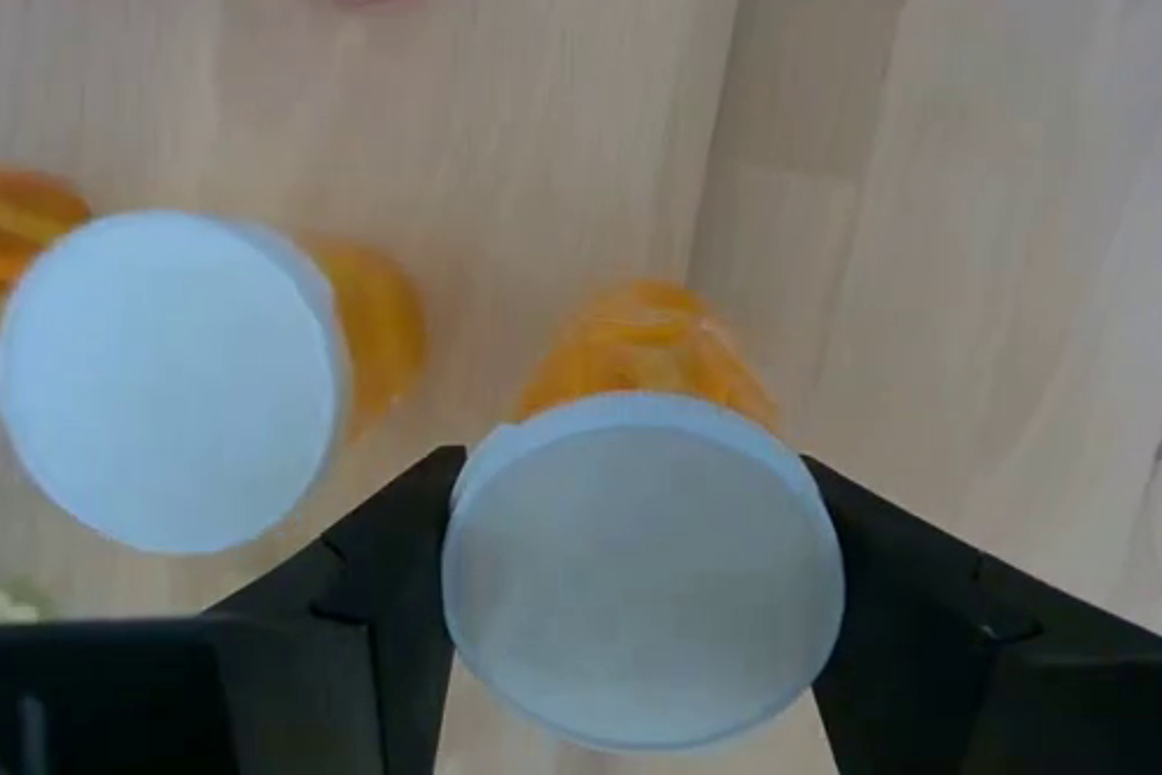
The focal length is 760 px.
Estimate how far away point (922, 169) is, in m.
0.197
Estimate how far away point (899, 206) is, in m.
0.198
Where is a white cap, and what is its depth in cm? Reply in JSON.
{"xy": [642, 561], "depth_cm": 8.0}
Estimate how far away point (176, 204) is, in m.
0.161
